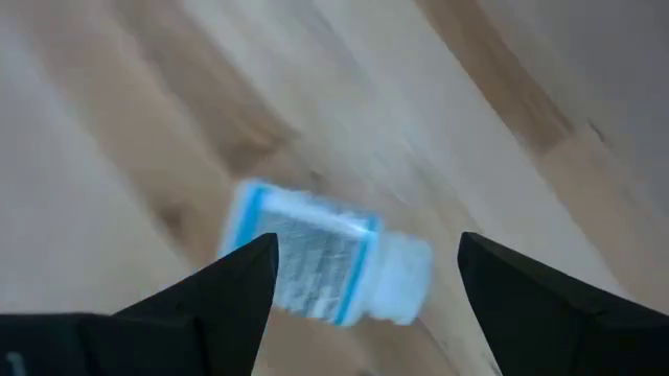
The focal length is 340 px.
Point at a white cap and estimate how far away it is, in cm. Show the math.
Location: (398, 297)
Edge pixels: (394, 322), (410, 236)
Apparent span = √((410 - 394)² + (322 - 236)²) = 87 px
Actual span ≈ 4.5 cm
Depth = focal length · actual span / apparent span = 340 · 4.5 / 87 = 17.6 cm
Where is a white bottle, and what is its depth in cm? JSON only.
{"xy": [330, 240], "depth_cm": 14.0}
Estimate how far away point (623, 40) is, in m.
0.183
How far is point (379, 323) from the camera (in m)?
0.175
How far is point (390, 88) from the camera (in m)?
0.178
